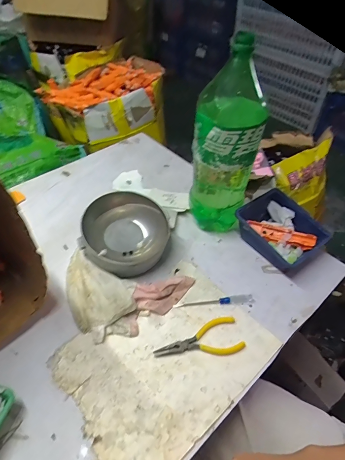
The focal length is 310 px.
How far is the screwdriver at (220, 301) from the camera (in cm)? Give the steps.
Opposite edges: (177, 304), (253, 300)
Actual size parallel to the image plane ≈ 12.5 cm
Size in the image = √((253 − 177)² + (304 − 300)²) = 76 px
Depth = focal length × actual size ÷ size in the image = 310 × 12.5 ÷ 76 = 51.0 cm
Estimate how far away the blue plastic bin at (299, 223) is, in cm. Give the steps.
Opposite edges: (248, 202), (312, 258)
Actual size parallel to the image plane ≈ 15.9 cm
Size in the image = √((312 − 248)² + (258 − 202)²) = 85 px
Depth = focal length × actual size ÷ size in the image = 310 × 15.9 ÷ 85 = 58.0 cm
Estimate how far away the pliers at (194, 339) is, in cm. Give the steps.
Opposite edges: (154, 356), (235, 321)
Actual size parallel to the image plane ≈ 13.0 cm
Size in the image = √((235 − 154)² + (356 − 321)²) = 88 px
Depth = focal length × actual size ÷ size in the image = 310 × 13.0 ÷ 88 = 45.8 cm
